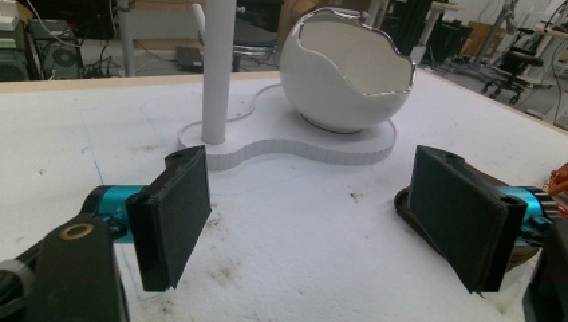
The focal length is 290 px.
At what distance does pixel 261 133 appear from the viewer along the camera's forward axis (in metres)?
0.28

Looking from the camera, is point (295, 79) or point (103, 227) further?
point (295, 79)

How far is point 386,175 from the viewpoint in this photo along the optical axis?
0.28 m

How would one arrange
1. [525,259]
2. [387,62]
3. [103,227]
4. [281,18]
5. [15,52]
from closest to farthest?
[103,227]
[525,259]
[387,62]
[15,52]
[281,18]

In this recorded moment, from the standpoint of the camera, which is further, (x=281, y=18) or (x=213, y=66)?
(x=281, y=18)

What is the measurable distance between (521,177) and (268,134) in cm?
29.8

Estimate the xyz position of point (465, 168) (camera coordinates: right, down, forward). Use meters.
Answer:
(0.053, 0.002, 0.084)

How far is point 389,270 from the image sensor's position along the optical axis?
0.625ft

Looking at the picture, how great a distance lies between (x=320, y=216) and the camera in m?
0.22

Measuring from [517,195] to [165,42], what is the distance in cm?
252.9

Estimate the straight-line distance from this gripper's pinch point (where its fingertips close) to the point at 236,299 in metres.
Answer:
0.09

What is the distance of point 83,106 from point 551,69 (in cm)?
415.6

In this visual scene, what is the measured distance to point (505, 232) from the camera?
6.7 cm

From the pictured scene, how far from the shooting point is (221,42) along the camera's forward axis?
203 millimetres

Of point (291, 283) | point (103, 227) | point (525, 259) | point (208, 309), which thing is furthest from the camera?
point (525, 259)

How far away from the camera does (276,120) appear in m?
0.30

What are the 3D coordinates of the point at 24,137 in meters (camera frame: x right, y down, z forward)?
(-0.207, -0.019, 0.230)

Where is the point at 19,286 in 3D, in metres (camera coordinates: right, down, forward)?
(-0.050, 0.024, 0.055)

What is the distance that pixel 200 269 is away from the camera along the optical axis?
166mm

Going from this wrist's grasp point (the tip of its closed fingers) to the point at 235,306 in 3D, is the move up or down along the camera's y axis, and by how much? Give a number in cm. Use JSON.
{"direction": "down", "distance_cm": 6.9}

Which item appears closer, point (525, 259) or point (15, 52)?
point (525, 259)

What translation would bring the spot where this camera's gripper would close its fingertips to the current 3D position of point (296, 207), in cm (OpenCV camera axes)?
(0.0, 2.8, 10.9)

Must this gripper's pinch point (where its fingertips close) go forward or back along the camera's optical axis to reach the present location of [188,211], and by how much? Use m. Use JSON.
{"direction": "back", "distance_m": 0.029}

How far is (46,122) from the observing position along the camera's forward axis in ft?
0.82

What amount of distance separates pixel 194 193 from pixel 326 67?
191mm

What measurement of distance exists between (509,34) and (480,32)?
0.987 feet

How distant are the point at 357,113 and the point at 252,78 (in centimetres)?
24.3
